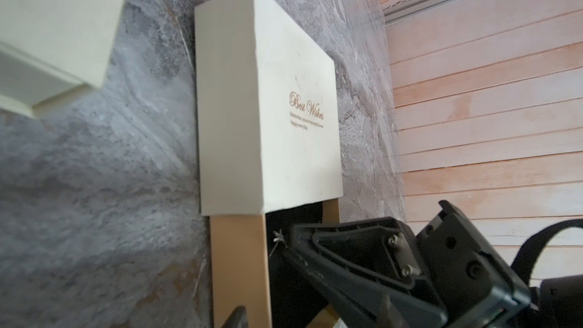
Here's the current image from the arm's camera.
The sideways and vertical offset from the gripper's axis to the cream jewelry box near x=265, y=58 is 2 centimetres left and 7 centimetres up.
